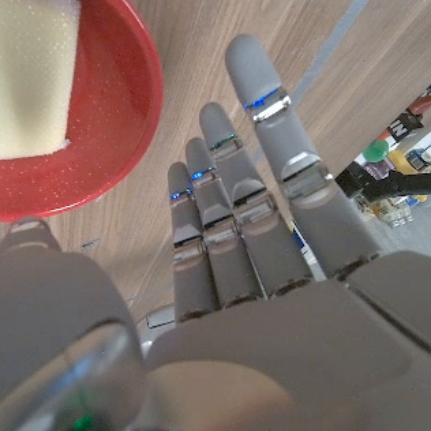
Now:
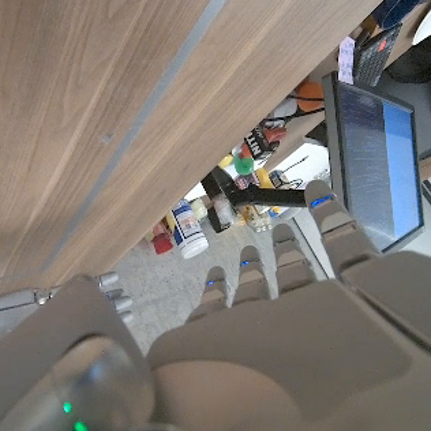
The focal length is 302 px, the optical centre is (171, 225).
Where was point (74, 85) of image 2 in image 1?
[217, 97]
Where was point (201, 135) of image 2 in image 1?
[344, 125]
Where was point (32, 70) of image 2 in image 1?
[178, 91]
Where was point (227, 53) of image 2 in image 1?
[394, 15]
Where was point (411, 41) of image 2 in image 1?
out of view
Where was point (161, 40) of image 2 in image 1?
[317, 20]
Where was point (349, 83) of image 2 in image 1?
out of view
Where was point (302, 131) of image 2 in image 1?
out of view
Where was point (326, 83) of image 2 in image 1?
out of view
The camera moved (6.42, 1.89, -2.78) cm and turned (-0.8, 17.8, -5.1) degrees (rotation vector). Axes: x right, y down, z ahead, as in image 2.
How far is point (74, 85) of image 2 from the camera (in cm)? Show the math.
Match in image 1: (217, 97)
Lens distortion: small, but non-square pixels can throw off triangulation
Depth ≈ 31.2 cm
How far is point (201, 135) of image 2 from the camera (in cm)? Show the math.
Match in image 1: (344, 125)
Lens distortion: small, but non-square pixels can throw off triangulation
Depth ≈ 51.0 cm
